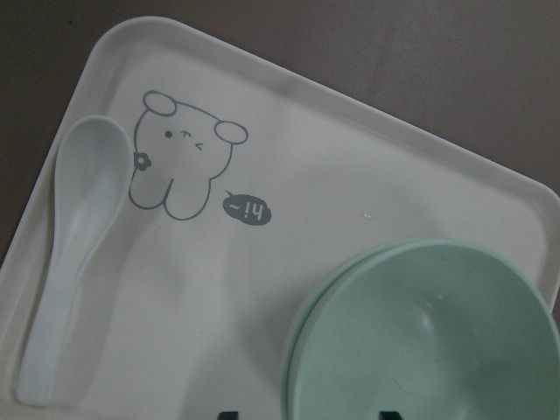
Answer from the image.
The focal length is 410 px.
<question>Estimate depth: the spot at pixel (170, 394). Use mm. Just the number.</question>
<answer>220</answer>
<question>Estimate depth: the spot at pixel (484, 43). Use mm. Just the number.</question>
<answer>269</answer>
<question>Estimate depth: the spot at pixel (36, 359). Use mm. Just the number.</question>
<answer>193</answer>
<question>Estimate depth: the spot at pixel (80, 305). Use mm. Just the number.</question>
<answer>212</answer>
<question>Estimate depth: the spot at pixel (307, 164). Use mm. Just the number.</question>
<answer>240</answer>
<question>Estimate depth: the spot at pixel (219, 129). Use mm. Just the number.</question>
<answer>230</answer>
